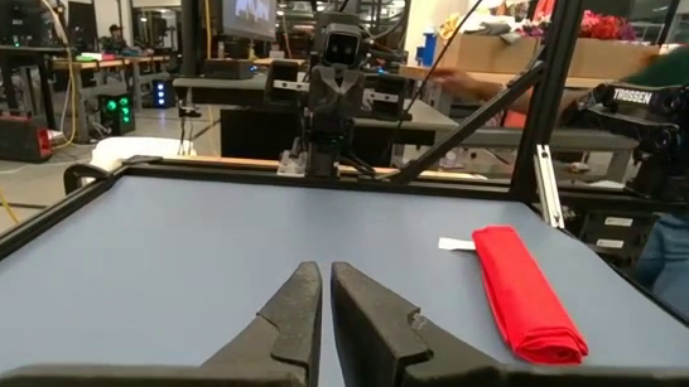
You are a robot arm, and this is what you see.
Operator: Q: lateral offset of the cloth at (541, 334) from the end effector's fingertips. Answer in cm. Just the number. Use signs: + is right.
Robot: 19.6
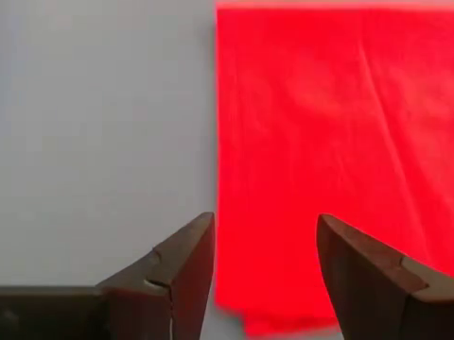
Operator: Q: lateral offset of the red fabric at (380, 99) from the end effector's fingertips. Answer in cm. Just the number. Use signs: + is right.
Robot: 8.1
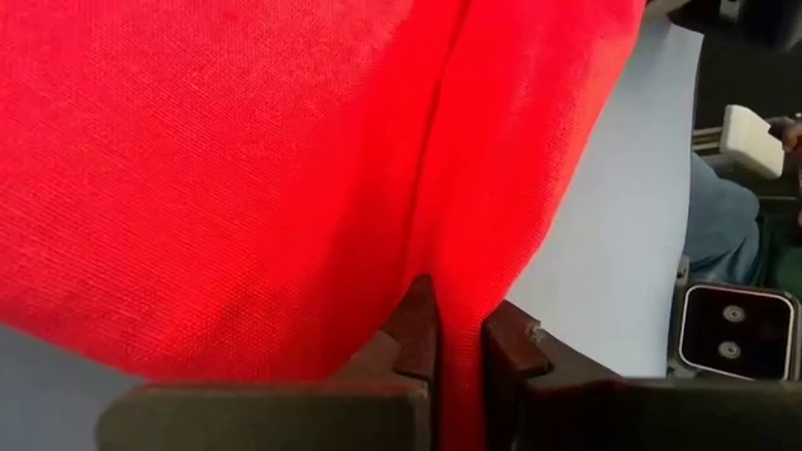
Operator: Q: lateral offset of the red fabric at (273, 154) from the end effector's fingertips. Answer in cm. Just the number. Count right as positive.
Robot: -4.0
